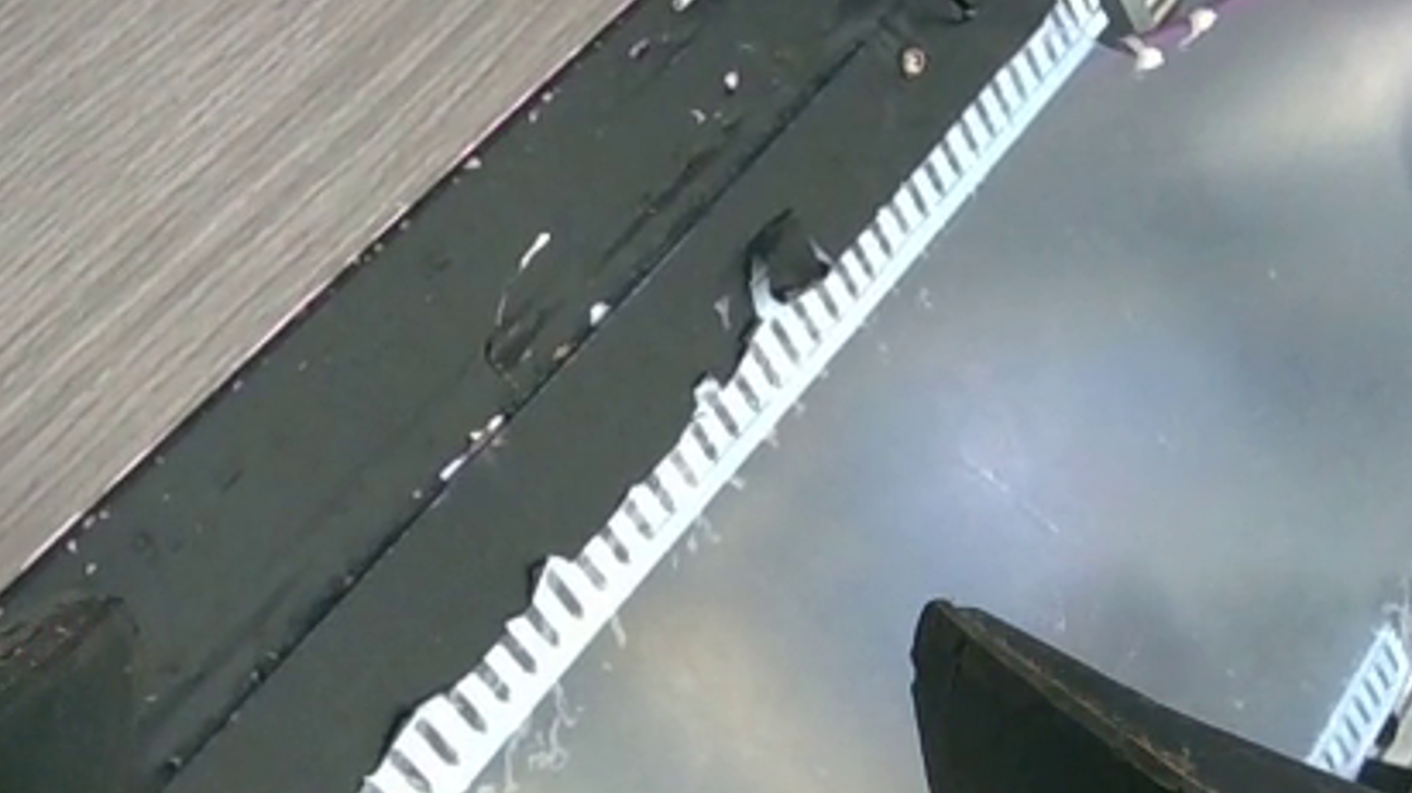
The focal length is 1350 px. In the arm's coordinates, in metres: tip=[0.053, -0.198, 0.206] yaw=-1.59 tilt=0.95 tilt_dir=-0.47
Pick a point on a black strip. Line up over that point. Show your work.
Black strip: at (482, 369)
Going straight down, the gripper lands at: (87, 496)
Offset right in the picture ≈ 0.105 m
Offset up in the picture ≈ 0.031 m
Picture right, in the arm's axes = (cos(yaw), sin(yaw)) = (cos(-1.59), sin(-1.59)) = (-0.019, -1.000)
Picture up, in the arm's axes = (-sin(yaw), cos(yaw)) = (1.000, -0.019)
Move = offset right × picture right + offset up × picture up = 0.105 × (-0.019, -1.000) + 0.031 × (1.000, -0.019) = (0.029, -0.106) m
New position = tip + move = (0.053, -0.198) + (0.029, -0.106) = (0.082, -0.304) m
Distance to move = √(0.029² + (-0.106)²) = 0.110 m
Lined up before the move (within 0.02 m)? 0.110 ≥ 0.02, so no
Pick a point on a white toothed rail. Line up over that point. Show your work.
White toothed rail: at (585, 575)
Going straight down, the gripper lands at: (87, 496)
Offset right in the picture ≈ 0.140 m
Offset up in the picture ≈ -0.028 m
Picture right, in the arm's axes = (cos(yaw), sin(yaw)) = (cos(-1.59), sin(-1.59)) = (-0.019, -1.000)
Picture up, in the arm's axes = (-sin(yaw), cos(yaw)) = (1.000, -0.019)
Move = offset right × picture right + offset up × picture up = 0.140 × (-0.019, -1.000) + (-0.028) × (1.000, -0.019) = (-0.031, -0.139) m
New position = tip + move = (0.053, -0.198) + (-0.031, -0.139) = (0.022, -0.337) m
Distance to move = √((-0.031)² + (-0.139)²) = 0.142 m
Lined up before the move (within 0.02 m)? 0.142 ≥ 0.02, so no
